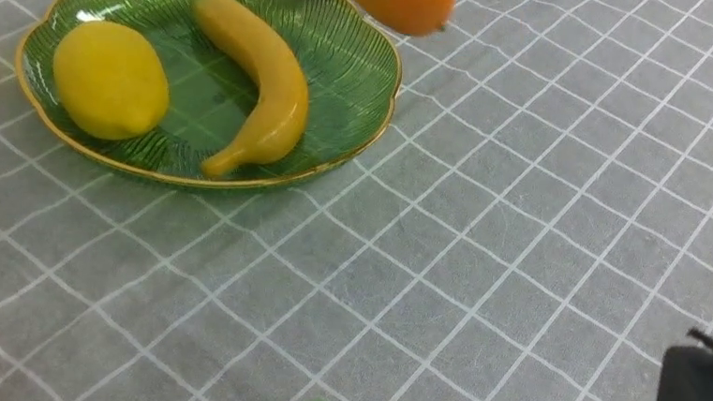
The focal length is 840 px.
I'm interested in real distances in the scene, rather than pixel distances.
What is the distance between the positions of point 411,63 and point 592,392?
293mm

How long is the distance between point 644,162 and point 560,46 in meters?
0.139

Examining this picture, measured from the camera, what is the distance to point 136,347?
0.447 meters

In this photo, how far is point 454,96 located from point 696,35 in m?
0.253

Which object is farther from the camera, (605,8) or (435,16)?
(605,8)

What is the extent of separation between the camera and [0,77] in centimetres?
57.8

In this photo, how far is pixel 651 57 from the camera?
69.2 centimetres

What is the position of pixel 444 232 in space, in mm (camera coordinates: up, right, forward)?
(-20, 55, 527)

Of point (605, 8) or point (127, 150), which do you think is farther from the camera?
point (605, 8)

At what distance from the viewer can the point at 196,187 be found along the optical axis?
514 mm

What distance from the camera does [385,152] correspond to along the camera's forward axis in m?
0.571

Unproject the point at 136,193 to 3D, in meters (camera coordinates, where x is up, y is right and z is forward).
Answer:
(0.004, -0.133, 0.520)

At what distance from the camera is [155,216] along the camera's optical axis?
1.668 ft

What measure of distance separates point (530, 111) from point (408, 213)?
150 millimetres

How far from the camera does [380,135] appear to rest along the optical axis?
53.7cm

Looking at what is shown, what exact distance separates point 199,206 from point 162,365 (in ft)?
0.368

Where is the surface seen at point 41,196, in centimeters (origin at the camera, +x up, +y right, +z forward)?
(0.3, -18.5, 50.8)

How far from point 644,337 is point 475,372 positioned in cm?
10.8

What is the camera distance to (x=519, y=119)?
2.014 ft

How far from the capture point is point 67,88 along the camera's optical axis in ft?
1.700
